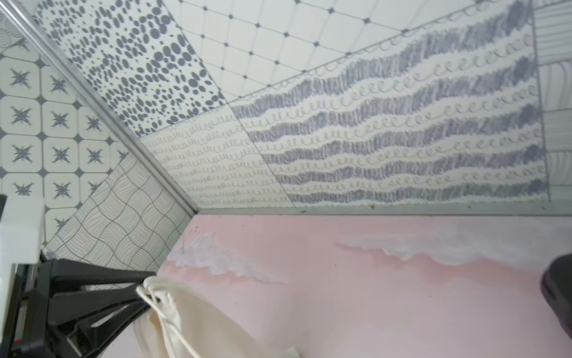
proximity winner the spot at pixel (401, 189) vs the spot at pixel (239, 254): the spot at pixel (401, 189)
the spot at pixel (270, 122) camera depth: 23.2 inches
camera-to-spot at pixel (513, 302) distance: 15.9 inches
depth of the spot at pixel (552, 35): 14.4 inches
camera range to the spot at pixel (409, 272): 19.1 inches
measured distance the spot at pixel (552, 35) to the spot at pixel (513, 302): 10.4 inches
